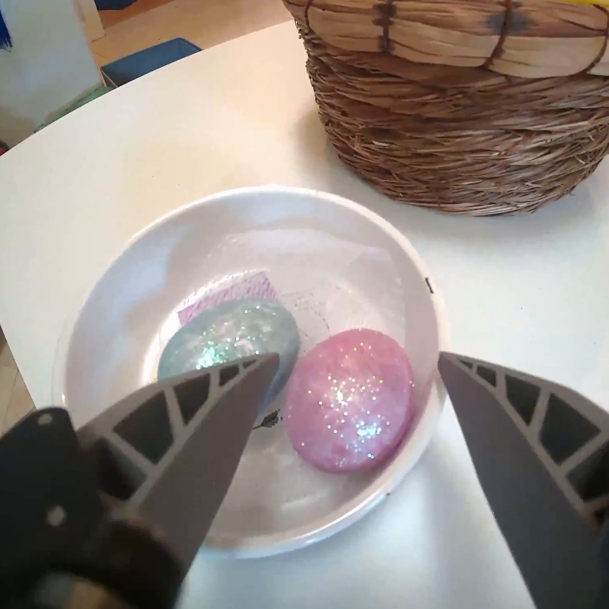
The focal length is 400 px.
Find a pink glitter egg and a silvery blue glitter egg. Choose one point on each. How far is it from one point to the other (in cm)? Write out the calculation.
Pink glitter egg: at (349, 390), depth ≈ 11.6 cm
Silvery blue glitter egg: at (240, 328), depth ≈ 13.3 cm
Difference across the image ≈ 4.0 cm
Depth difference = 13.3 - 11.6 = 1.7 cm
Distance = sqrt(difference across the image^2 + depth difference^2) = sqrt(4.0^2 + 1.7^2) = 4.3 cm
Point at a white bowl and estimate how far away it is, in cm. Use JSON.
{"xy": [335, 261], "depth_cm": 18.3}
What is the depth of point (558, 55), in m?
0.144
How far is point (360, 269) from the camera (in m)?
0.178
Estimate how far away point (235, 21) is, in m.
2.287
